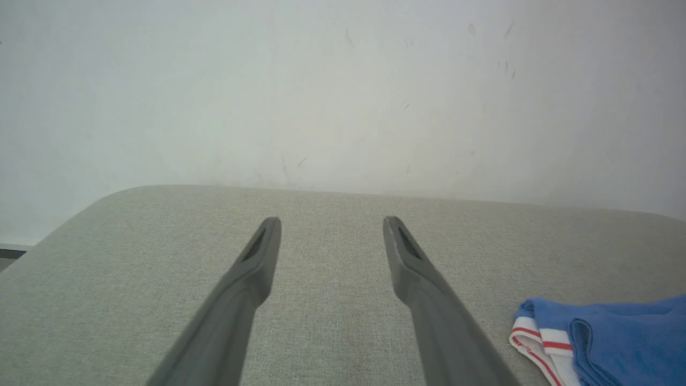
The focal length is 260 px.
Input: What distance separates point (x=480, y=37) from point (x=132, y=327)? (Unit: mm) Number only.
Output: 592
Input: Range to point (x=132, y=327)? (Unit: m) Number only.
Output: 0.218
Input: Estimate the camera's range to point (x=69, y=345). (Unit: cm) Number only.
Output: 20.3
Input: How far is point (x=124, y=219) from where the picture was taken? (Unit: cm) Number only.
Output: 35.8
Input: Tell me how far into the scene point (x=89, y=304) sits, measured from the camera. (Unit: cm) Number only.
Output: 23.7
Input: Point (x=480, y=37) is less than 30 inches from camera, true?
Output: yes
